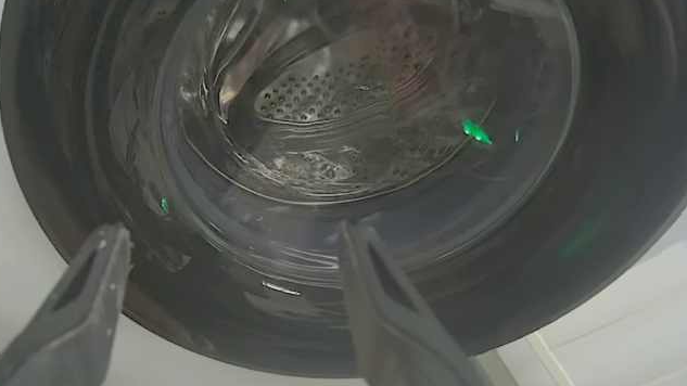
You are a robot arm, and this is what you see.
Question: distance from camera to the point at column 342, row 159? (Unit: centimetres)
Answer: Roughly 49.8 centimetres.

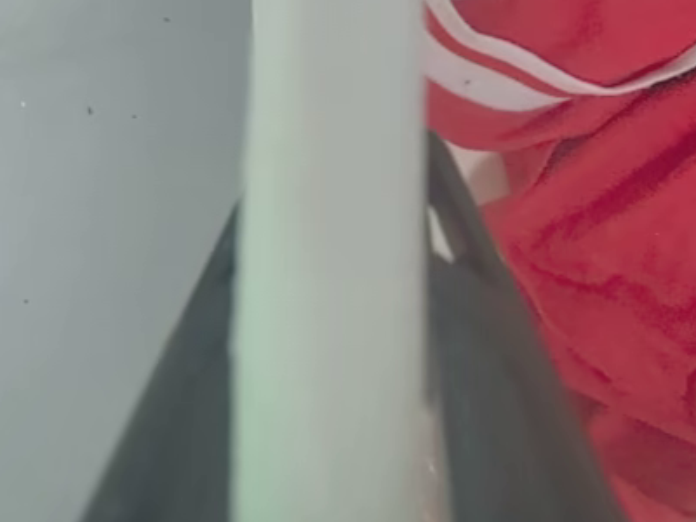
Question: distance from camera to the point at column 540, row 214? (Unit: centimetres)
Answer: Roughly 22.5 centimetres.

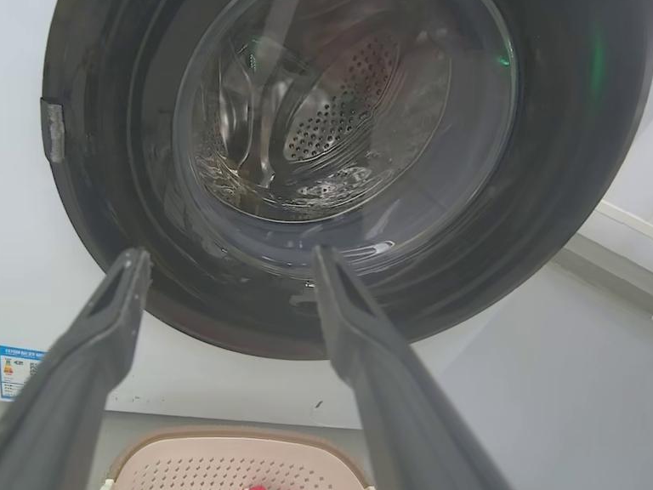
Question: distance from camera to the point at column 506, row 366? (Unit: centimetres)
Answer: Roughly 113.3 centimetres.

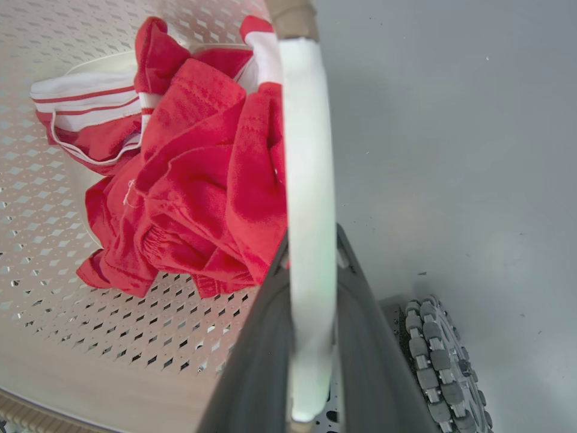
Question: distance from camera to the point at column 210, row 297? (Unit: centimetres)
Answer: Roughly 25.7 centimetres.

